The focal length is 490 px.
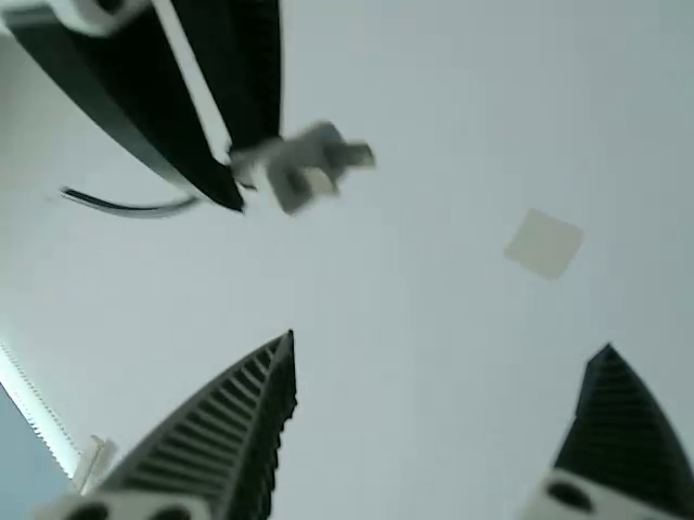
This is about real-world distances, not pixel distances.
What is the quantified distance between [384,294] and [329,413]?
0.477 feet

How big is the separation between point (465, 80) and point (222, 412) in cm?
53.8

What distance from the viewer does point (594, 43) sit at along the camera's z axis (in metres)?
0.492

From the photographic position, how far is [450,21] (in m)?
0.581

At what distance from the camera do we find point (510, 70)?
53.0cm

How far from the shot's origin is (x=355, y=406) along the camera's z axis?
0.529 meters

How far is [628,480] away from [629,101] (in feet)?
1.593

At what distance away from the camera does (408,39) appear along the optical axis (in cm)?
60.4

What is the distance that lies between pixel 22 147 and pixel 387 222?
703 millimetres

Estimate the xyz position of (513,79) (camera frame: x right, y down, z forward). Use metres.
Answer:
(0.181, -0.194, 0.525)

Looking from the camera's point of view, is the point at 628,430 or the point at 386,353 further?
the point at 386,353

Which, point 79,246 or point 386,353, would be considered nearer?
point 386,353

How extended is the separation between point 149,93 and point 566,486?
116 mm

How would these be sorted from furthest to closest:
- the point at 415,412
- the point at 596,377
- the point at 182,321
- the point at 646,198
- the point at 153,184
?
the point at 153,184
the point at 182,321
the point at 415,412
the point at 646,198
the point at 596,377

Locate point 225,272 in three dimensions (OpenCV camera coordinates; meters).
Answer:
(-0.157, 0.016, 0.643)

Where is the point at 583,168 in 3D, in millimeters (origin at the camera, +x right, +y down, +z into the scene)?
(229, -88, 471)

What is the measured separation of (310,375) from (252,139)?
1.460ft

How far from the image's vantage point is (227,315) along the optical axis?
2.040 ft

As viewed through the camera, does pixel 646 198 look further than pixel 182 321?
No

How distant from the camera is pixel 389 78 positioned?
23.79 inches

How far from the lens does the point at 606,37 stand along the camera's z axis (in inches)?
19.21

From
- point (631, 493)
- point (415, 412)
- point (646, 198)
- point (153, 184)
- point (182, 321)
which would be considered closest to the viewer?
point (631, 493)

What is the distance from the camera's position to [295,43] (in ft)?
2.319
